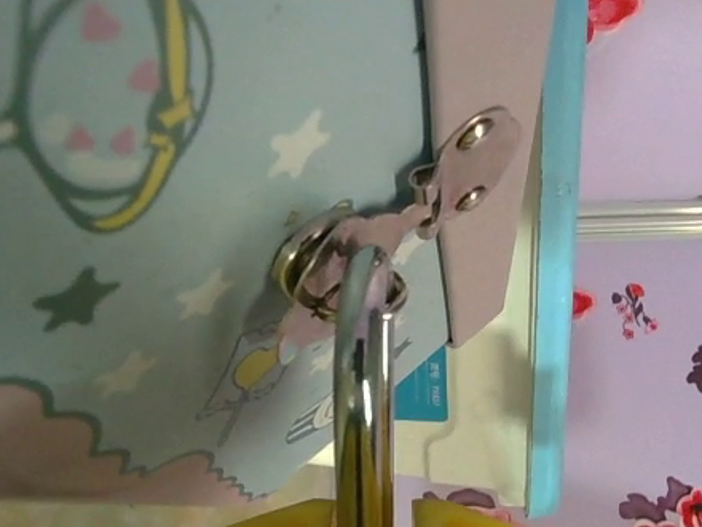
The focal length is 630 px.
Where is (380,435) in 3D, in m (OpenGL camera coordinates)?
(0.002, -0.013, -0.049)

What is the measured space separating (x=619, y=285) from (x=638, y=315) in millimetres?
42

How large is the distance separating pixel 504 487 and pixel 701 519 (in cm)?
33.9

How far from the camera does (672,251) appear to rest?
72.9cm

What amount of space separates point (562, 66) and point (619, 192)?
50.7 centimetres

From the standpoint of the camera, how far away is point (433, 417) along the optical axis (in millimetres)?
372

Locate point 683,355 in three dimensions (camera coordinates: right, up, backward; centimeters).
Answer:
(36.2, -10.0, -66.7)

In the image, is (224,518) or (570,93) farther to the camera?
(224,518)

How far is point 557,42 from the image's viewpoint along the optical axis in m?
0.269

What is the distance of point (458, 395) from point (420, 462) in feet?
0.193

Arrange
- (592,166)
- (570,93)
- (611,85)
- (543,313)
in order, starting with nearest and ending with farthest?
1. (570,93)
2. (543,313)
3. (611,85)
4. (592,166)

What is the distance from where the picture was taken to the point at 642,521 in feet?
1.940

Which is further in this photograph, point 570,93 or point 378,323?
point 570,93

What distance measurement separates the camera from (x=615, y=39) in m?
0.552

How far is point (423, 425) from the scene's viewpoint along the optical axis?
1.237ft

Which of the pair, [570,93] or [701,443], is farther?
[701,443]

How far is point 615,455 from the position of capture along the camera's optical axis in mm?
627

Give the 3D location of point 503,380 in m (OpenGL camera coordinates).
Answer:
(0.085, -0.066, -0.346)

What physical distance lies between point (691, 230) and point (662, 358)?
165 mm

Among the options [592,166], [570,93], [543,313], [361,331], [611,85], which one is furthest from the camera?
[592,166]

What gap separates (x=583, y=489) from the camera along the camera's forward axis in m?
0.615

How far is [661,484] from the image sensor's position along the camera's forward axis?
606 mm

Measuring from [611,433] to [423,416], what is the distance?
1.182 feet
